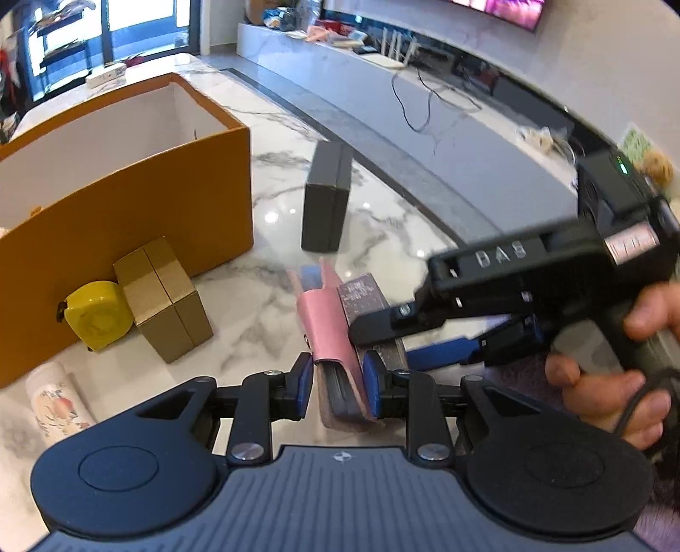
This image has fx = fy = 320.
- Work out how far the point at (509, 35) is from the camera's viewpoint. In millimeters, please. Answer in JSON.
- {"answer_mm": 868}
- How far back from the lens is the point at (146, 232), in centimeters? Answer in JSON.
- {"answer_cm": 19.3}
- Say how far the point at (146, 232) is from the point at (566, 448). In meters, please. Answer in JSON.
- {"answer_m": 0.247}
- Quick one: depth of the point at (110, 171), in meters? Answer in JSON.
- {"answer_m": 0.304}
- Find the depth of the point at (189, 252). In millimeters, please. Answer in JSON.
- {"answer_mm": 231}
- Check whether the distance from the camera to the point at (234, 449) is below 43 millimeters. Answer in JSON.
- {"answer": false}
